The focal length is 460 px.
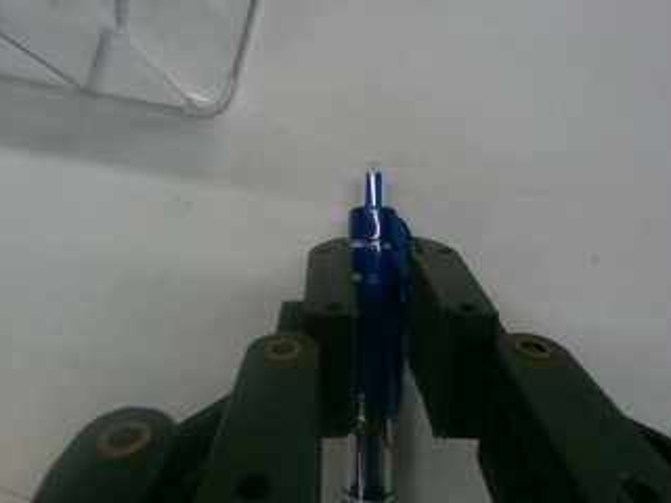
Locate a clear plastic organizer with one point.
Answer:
[200, 99]

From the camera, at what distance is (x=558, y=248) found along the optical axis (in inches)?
4.48

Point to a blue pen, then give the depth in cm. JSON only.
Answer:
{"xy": [378, 304], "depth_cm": 9.3}

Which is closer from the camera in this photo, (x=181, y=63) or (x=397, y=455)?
(x=397, y=455)

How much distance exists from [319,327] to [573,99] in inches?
3.69

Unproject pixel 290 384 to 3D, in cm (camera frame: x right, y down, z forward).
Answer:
(-0.6, 1.8, 6.1)

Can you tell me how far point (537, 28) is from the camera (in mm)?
121

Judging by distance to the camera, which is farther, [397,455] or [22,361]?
[22,361]

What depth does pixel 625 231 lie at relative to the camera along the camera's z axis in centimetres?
11.2

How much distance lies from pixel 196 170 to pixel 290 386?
0.281 ft

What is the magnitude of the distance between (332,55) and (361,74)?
0.010 m

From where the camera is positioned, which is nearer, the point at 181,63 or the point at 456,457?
the point at 456,457

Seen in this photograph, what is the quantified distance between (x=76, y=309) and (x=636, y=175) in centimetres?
15.4

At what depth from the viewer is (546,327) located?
0.368 ft

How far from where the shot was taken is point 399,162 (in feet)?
0.398

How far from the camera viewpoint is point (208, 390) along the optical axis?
121 millimetres

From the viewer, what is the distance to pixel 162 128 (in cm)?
13.1

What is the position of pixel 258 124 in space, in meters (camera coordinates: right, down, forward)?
(-0.021, -0.036, 0.128)

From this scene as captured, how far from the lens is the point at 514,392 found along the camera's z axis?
0.203 feet
